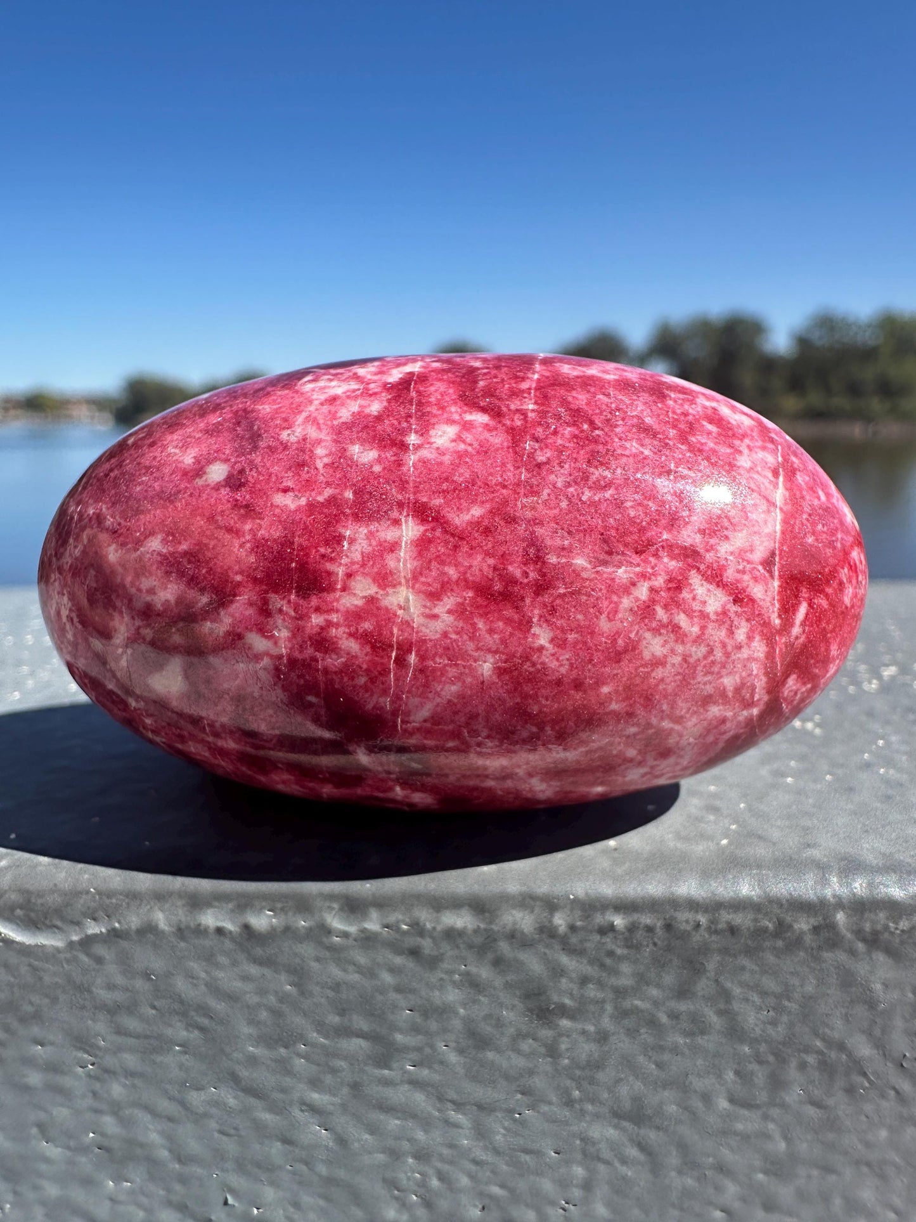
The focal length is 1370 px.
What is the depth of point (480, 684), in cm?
17.8
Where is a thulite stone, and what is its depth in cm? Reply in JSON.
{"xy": [454, 582], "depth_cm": 17.7}
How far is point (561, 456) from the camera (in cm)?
18.2
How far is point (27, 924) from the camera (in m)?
0.181
